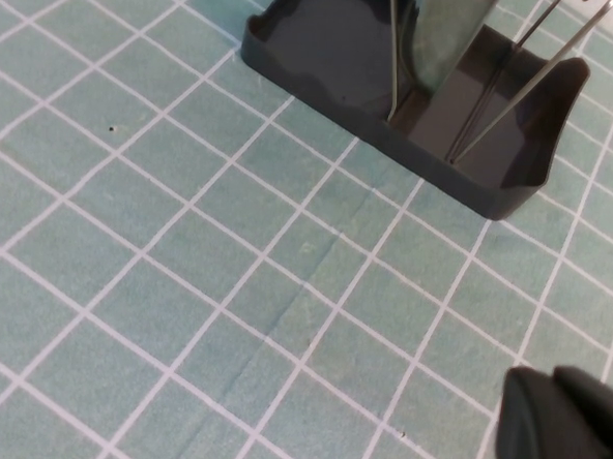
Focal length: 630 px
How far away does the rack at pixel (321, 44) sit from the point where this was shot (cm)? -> Around 43 centimetres.
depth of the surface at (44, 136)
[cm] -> The camera is 33 centimetres from the surface at (44, 136).
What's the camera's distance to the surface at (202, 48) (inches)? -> Maybe 16 inches.
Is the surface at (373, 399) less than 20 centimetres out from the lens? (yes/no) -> No
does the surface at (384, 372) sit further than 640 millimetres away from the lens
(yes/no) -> No
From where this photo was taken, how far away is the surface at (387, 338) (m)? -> Roughly 0.33 metres from the viewpoint.
